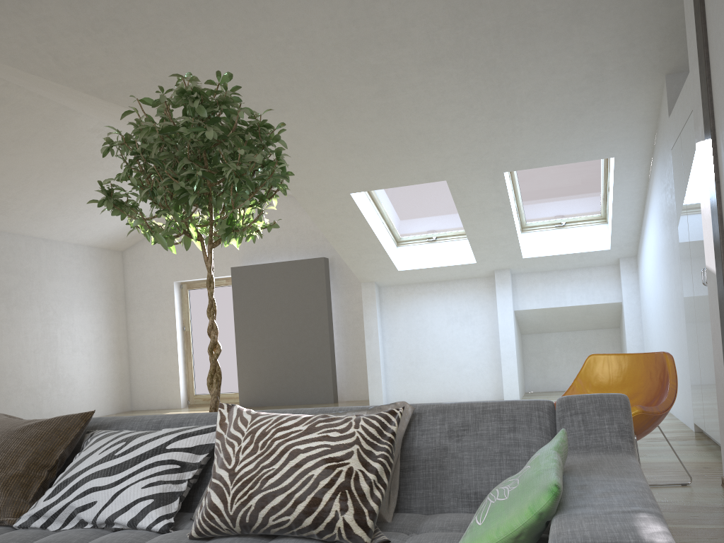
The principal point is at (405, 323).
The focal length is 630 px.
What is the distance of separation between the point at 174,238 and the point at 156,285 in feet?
29.3

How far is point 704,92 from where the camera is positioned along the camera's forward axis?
2970 mm

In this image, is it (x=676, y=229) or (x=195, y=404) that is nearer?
(x=676, y=229)

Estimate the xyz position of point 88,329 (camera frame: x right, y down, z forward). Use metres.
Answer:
(-5.07, 0.10, 10.04)

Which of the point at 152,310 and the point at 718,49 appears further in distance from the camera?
the point at 152,310

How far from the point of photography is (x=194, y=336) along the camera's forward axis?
10.8 meters

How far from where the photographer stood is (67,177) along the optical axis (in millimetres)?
8105

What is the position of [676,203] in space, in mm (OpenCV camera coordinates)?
(2138, -942, 4941)

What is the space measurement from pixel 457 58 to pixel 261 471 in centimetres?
422

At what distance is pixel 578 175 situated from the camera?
6921mm

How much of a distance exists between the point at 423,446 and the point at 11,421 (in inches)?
56.7

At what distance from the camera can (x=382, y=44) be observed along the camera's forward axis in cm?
481

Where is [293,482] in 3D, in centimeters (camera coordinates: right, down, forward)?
(-27, 39, 153)

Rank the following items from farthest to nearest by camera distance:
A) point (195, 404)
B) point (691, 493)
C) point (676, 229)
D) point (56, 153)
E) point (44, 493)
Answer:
point (195, 404) > point (56, 153) > point (676, 229) > point (691, 493) > point (44, 493)

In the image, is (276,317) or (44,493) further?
(276,317)

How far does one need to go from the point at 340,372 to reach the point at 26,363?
4452mm

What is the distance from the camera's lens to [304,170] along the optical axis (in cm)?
634

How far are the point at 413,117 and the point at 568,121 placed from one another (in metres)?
1.37

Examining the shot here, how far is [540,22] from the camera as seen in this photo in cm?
458

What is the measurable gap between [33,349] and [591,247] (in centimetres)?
784

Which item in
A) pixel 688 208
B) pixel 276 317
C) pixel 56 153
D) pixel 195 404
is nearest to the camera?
pixel 688 208

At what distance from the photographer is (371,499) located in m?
1.51

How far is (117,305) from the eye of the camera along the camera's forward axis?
10708 mm
